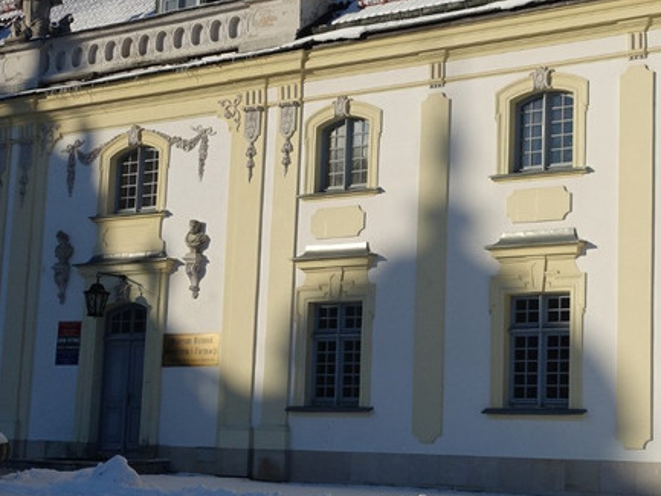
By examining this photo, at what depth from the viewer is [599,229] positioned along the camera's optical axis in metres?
17.7

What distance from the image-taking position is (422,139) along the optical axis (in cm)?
1964

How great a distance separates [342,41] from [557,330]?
5901 millimetres

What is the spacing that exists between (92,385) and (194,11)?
661 cm

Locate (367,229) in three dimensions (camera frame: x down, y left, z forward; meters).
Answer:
(-0.28, -0.57, 20.07)

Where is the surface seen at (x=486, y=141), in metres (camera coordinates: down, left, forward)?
(-1.57, -2.28, 19.00)

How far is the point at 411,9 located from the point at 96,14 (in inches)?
338

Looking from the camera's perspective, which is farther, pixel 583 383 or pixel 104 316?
pixel 104 316

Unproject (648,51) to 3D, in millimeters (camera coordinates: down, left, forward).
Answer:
(-2724, -4365, 17569)

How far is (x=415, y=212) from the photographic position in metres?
19.5

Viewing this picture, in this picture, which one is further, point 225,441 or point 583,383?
point 225,441

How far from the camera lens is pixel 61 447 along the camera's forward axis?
22922mm

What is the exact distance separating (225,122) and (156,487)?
6763 millimetres

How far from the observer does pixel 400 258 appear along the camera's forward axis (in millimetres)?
19565

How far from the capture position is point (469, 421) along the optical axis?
726 inches

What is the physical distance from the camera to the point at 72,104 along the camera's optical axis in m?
24.2

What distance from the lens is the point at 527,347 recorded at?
1829 centimetres

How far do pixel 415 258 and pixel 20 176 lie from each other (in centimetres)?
884

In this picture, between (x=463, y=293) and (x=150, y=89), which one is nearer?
(x=463, y=293)

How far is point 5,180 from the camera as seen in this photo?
25.1m

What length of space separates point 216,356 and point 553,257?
6.18 meters
